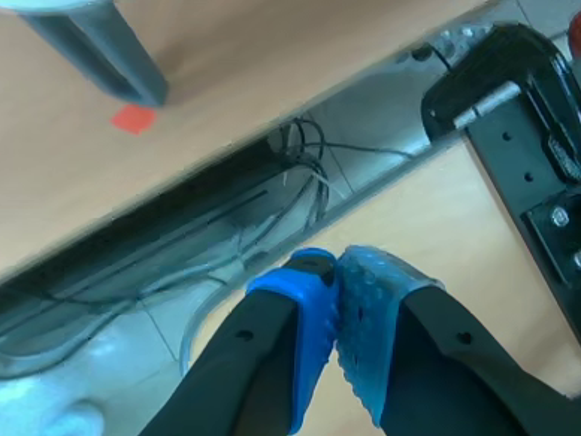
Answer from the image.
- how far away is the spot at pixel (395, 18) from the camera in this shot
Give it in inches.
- ~16.0 in.
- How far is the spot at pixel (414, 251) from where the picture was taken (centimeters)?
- ~38.5 cm.
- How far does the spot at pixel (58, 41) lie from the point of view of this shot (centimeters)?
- ~29.3 cm.
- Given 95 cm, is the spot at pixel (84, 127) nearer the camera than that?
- Yes.
